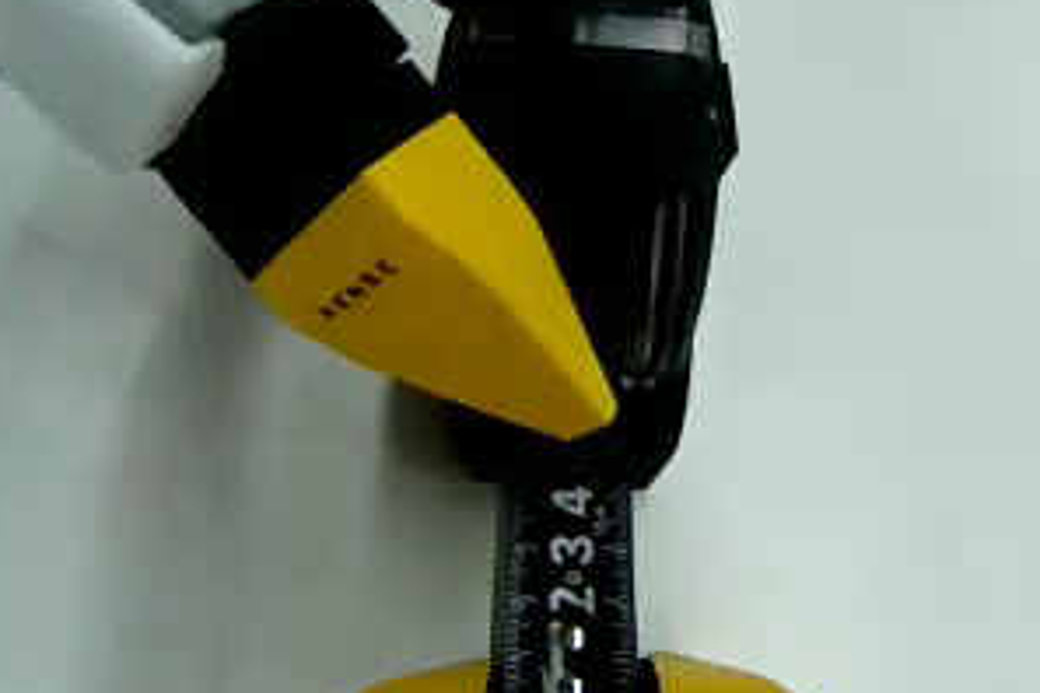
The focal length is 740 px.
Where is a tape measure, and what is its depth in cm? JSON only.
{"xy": [565, 645], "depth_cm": 11.2}
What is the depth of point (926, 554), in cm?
13.8
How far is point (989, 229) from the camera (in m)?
0.189
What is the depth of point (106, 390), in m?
0.159
